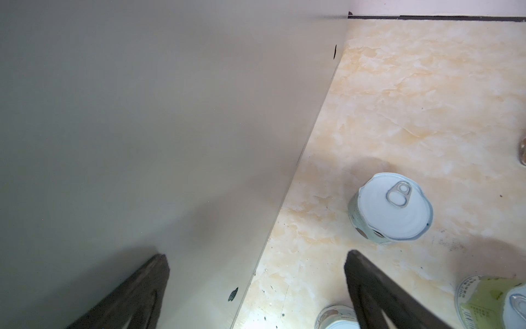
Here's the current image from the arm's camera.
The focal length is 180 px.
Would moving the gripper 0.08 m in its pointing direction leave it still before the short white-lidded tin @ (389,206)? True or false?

True

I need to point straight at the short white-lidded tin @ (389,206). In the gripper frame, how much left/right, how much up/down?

0.161 m right, then 0.060 m down

